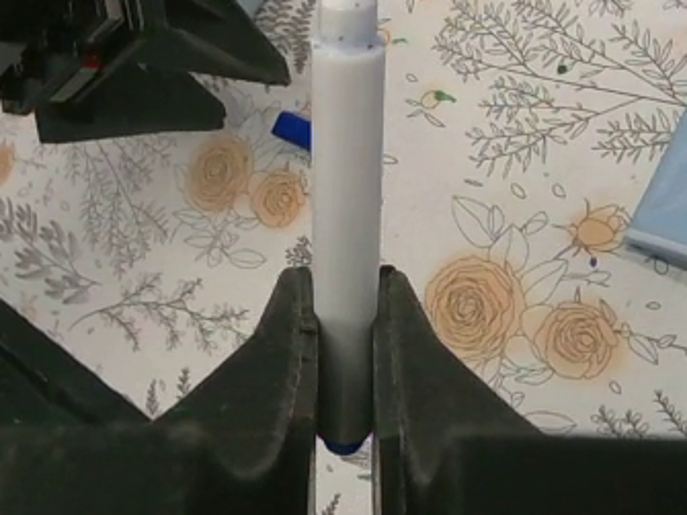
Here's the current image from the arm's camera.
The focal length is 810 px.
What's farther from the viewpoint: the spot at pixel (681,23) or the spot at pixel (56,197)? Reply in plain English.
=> Of the spot at pixel (681,23) and the spot at pixel (56,197), the one with the larger depth is the spot at pixel (56,197).
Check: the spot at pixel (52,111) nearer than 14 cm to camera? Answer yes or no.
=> No.
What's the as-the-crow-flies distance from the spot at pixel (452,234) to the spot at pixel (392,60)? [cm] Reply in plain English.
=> The segment joining the spot at pixel (452,234) and the spot at pixel (392,60) has a length of 8.5 cm.
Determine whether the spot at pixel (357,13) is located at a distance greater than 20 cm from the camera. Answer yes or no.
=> No.
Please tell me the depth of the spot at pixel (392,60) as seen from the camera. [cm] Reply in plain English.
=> The range from the camera to the spot at pixel (392,60) is 34.2 cm.
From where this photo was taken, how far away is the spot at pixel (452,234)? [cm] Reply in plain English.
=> The range from the camera to the spot at pixel (452,234) is 31.1 cm.
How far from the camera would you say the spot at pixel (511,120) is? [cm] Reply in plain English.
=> In this image, the depth of the spot at pixel (511,120) is roughly 30.6 cm.
